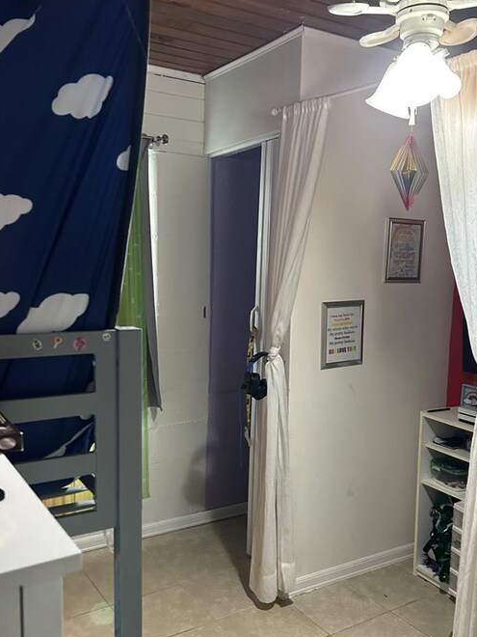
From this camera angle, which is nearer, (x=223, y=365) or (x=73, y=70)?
(x=73, y=70)

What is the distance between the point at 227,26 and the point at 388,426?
2.07m

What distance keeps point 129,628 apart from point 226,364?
2604mm

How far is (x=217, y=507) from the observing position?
3.75 m

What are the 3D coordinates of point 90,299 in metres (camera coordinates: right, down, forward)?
(-0.28, -0.03, 1.16)

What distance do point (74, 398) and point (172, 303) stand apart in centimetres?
236

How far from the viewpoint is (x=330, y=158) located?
2.82 metres

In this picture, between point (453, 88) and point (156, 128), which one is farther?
point (156, 128)

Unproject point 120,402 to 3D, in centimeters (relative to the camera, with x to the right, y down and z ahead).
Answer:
(-22, 16, 117)

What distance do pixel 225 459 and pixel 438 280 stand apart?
5.47 feet

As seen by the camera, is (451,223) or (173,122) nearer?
(451,223)

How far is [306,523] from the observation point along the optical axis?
2.93 m

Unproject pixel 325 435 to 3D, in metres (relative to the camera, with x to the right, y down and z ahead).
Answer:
(0.42, 0.57, 2.95)

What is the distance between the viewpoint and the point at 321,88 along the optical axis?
9.18ft

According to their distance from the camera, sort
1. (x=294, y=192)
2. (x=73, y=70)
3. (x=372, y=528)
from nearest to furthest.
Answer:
(x=73, y=70) → (x=294, y=192) → (x=372, y=528)

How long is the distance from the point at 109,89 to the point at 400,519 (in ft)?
9.41

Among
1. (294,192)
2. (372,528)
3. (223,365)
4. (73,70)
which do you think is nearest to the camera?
(73,70)

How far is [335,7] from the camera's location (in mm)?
1767

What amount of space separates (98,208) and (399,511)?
271 centimetres

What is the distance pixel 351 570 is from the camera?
308cm

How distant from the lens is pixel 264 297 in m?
2.98

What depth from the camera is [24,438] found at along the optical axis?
1187mm

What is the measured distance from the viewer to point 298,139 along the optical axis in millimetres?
2650
